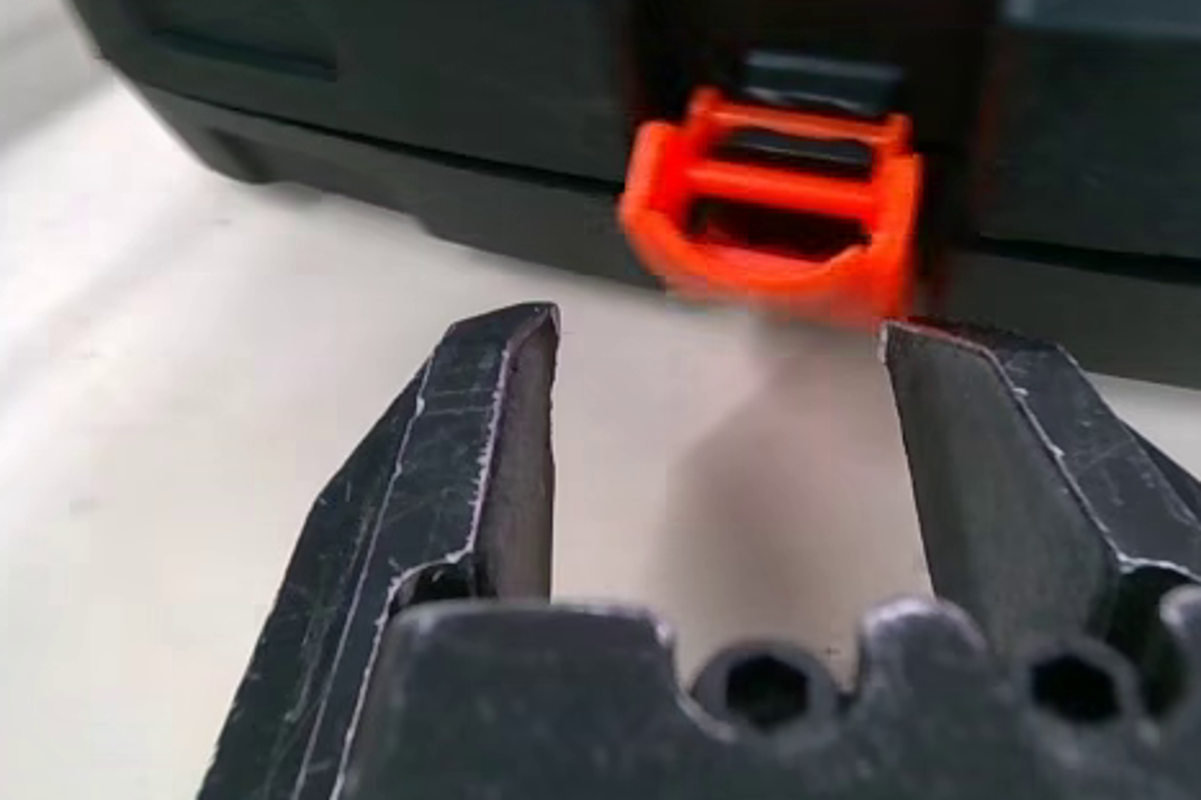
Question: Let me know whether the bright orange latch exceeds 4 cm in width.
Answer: Nope.

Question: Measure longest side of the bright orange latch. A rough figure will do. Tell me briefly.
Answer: My estimate is 3 cm.

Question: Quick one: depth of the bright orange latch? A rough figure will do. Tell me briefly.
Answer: 10 cm or so.

